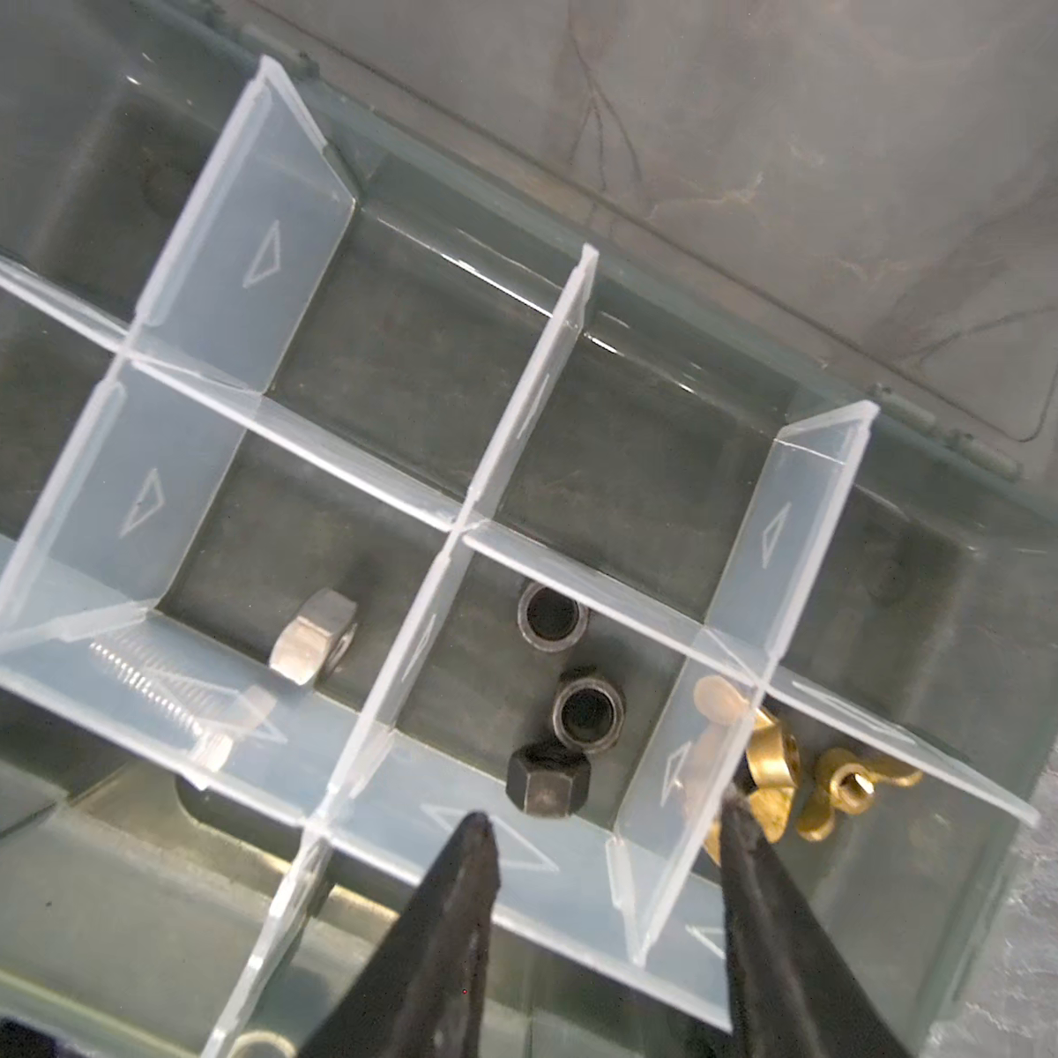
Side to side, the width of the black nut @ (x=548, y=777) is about 2.2 cm.
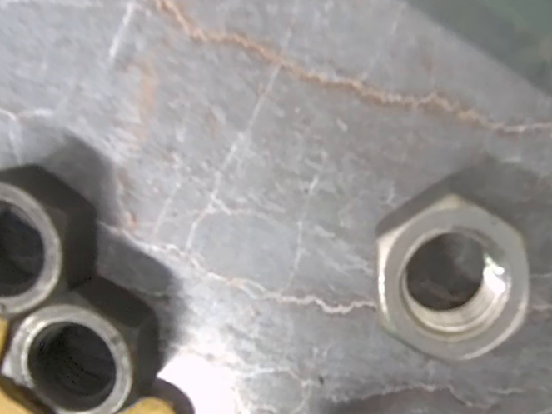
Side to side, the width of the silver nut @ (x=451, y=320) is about 2.3 cm.
